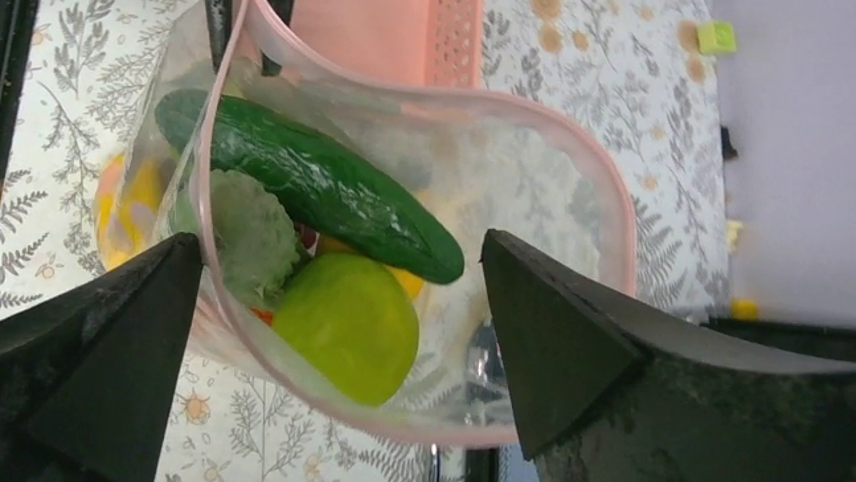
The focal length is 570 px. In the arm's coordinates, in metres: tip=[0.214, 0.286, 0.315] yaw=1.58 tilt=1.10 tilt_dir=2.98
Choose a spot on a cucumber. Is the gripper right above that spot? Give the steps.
Cucumber: at (339, 195)
Spot straight below the gripper: (212, 275)
Gap right in the picture ~ 0.014 m
Gap up in the picture ~ 0.021 m
Picture right, in the arm's axes = (cos(yaw), sin(yaw)) = (cos(1.58), sin(1.58)) = (-0.009, 1.000)
Picture up, in the arm's axes = (-sin(yaw), cos(yaw)) = (-1.000, -0.009)
Move = gap right * picture right + gap up * picture up = 0.014 * (-0.009, 1.000) + 0.021 * (-1.000, -0.009) = (-0.021, 0.014) m
New position = tip + move = (0.214, 0.286) + (-0.021, 0.014) = (0.193, 0.300) m
Distance to move = sqrt((-0.021)**2 + 0.014**2) = 0.025 m
Lined up (within 0.02 m)? 0.025 >= 0.02, so no
